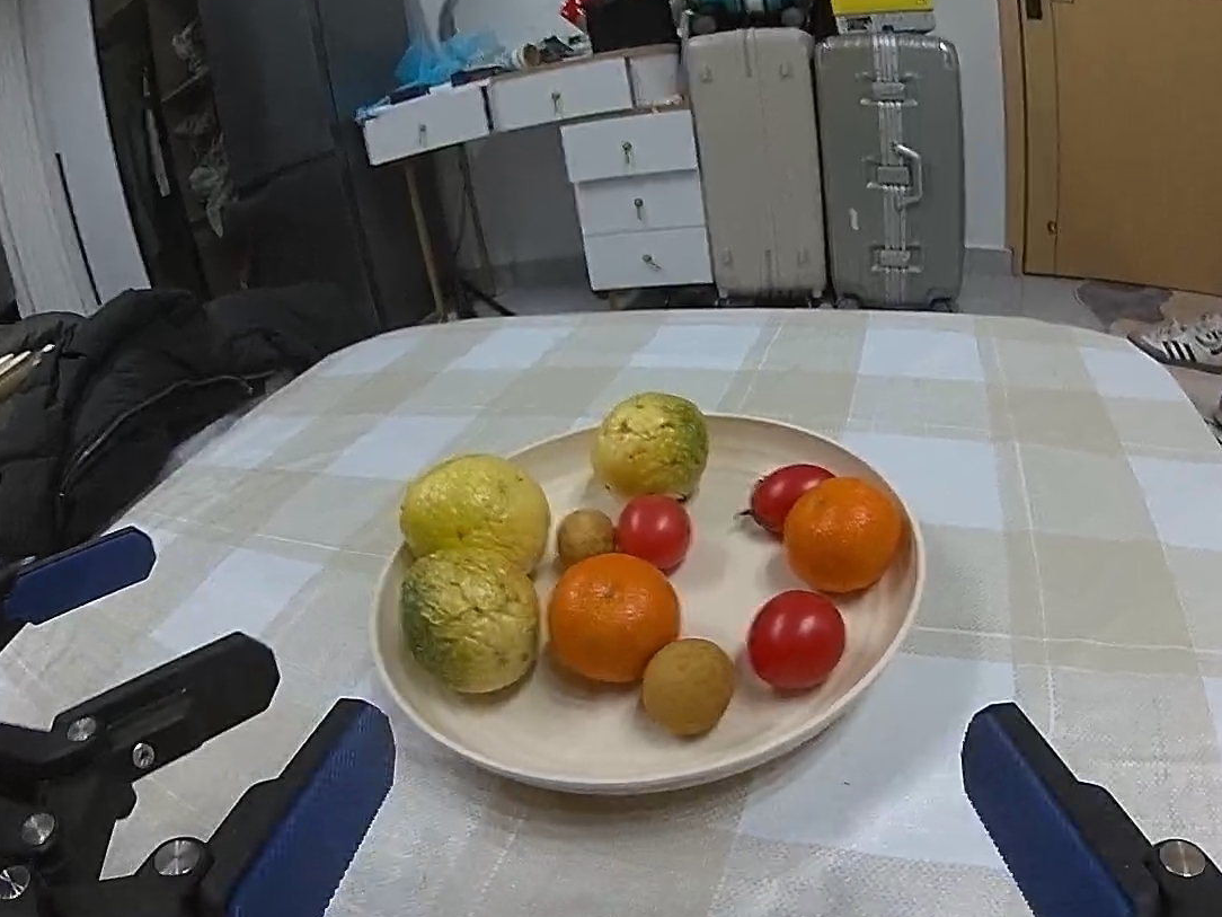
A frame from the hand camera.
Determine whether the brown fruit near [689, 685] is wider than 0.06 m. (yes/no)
No

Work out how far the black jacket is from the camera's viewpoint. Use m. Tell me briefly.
The black jacket is at a depth of 0.590 m.

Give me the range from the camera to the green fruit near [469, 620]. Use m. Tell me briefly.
Relative to the camera, the green fruit near [469, 620] sits at a depth of 0.200 m.

